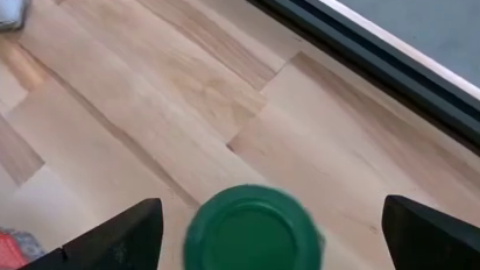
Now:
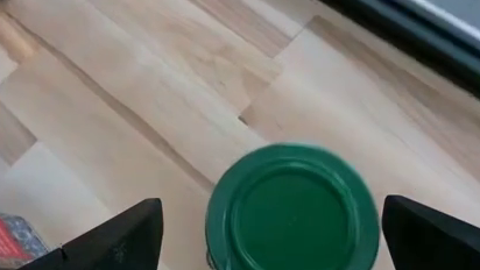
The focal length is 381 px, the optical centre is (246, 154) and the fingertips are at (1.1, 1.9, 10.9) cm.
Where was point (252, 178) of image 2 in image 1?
[224, 211]
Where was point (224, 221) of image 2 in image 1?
[199, 246]
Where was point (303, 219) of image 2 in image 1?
[262, 249]
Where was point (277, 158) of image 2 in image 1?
[247, 197]
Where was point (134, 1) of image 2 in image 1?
[136, 36]
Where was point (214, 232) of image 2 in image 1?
[190, 255]
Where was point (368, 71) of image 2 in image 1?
[343, 103]
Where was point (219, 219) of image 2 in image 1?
[195, 244]
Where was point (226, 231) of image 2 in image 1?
[199, 255]
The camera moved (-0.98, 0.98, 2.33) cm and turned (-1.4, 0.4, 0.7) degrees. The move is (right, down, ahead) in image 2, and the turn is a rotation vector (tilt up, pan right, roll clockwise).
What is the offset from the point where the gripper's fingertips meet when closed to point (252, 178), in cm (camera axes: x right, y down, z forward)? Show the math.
Same point in image 1: (224, 211)
Lens distortion: small
With the camera's turn undone = (224, 211) rotated by (1.4, -0.4, -0.7) degrees = (222, 202)
Parallax in x = 222 - 252 = -30 px
Pixels from centre = 222 - 246 = -24 px
Depth = (focal length * move right - pixels from centre * move ahead) / parallax = (381 * (-0.98) - (-24) * 2.33) / (-30) = (-373.38 - (-55.92)) / (-30) = -317.46 / (-30) = 10.6 cm
Right of the camera = (x - centre x) * depth / focal length = (252 - 246) * 10.6 / 381 = 0.2 cm
Down from the camera = (y - centre y) * depth / focal length = (178 - 154) * 10.6 / 381 = 0.7 cm
Offset = (right, down, depth) - fingertips = (0.2, 0.7, 10.6) - (1.1, 1.9, 10.9) = (-0.9, -1.2, -0.3) cm
Between the fingers? maybe
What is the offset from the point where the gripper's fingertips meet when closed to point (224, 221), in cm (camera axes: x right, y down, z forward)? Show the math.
Same point in image 1: (199, 246)
Lens distortion: small
With the camera's turn undone = (199, 246) rotated by (1.4, -0.4, -0.7) degrees = (198, 237)
Parallax in x = 198 - 224 = -26 px
Pixels from centre = 198 - 246 = -48 px
Depth = (focal length * move right - pixels from centre * move ahead) / parallax = (381 * (-0.98) - (-48) * 2.33) / (-26) = (-373.38 - (-111.84)) / (-26) = -261.54 / (-26) = 10.1 cm
Right of the camera = (x - centre x) * depth / focal length = (224 - 246) * 10.1 / 381 = -0.6 cm
Down from the camera = (y - centre y) * depth / focal length = (221 - 154) * 10.1 / 381 = 1.8 cm
Offset = (right, down, depth) - fingertips = (-0.6, 1.8, 10.1) - (1.1, 1.9, 10.9) = (-1.7, -0.1, -0.8) cm
Between the fingers? yes
